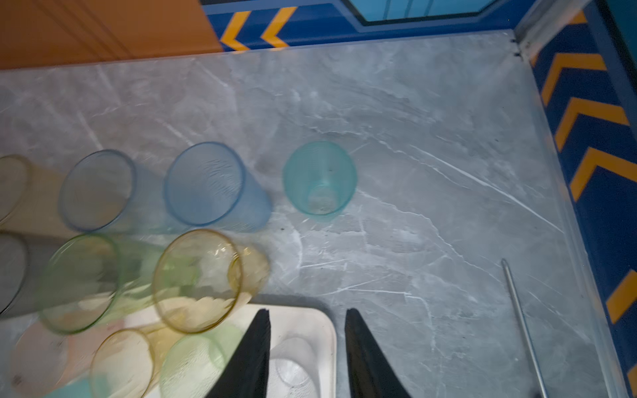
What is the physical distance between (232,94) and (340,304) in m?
0.382

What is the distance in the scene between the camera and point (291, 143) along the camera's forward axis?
1.252ft

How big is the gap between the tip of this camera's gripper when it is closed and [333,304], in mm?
240

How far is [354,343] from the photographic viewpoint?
7.4 cm

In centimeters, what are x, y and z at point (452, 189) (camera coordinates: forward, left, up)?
(33.7, -21.3, 0.4)

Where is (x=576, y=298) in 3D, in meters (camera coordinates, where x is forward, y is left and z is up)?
(0.289, -0.343, -0.128)

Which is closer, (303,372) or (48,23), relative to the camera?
(303,372)

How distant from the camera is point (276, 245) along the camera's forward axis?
13.37 inches

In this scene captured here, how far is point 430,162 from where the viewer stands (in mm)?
352

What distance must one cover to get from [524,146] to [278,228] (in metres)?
0.399

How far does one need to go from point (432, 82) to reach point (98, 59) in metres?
0.687

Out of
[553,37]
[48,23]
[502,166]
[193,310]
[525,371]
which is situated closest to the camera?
[193,310]

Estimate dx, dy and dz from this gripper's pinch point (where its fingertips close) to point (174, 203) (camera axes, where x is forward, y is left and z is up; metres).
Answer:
(0.127, 0.134, 0.040)

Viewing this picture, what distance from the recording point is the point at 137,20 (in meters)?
0.410

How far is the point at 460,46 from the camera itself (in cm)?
39.9

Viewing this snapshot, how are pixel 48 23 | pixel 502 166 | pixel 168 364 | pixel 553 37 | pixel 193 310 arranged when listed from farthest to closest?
pixel 48 23 > pixel 553 37 > pixel 502 166 > pixel 168 364 > pixel 193 310

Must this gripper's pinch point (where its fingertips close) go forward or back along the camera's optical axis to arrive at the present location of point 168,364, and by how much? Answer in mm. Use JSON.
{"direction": "forward", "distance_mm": 141}

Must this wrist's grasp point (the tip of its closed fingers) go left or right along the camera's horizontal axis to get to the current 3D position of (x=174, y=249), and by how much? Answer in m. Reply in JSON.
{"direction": "left", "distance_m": 0.126}

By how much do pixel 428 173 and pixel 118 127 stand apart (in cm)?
55.4

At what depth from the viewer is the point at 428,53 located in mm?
402

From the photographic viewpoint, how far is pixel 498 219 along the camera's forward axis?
321 mm

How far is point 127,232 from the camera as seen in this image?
0.247m

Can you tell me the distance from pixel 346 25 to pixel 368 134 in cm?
21.1

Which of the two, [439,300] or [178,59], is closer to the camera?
[439,300]

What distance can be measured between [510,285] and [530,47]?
1.353 feet

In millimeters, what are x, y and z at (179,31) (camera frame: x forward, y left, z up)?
(428, 252, 290)
